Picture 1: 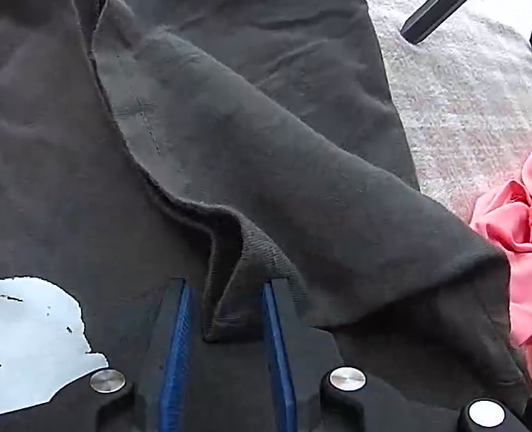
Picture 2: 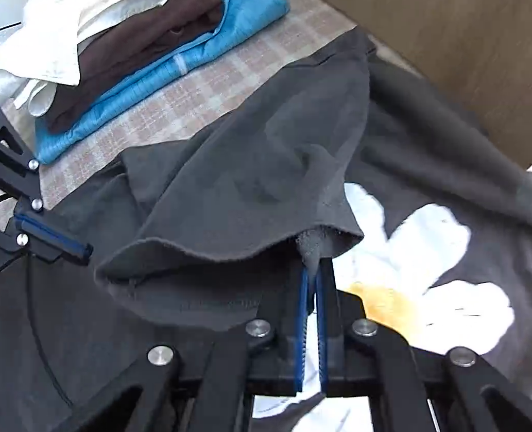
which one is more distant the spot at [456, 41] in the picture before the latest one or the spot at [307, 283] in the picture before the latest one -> the spot at [456, 41] in the picture before the latest one
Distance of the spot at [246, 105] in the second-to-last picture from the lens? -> around 14.4 cm
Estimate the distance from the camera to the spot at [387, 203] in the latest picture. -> around 23.8 cm
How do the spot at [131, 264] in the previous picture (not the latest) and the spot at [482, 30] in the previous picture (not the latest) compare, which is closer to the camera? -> the spot at [131, 264] in the previous picture (not the latest)
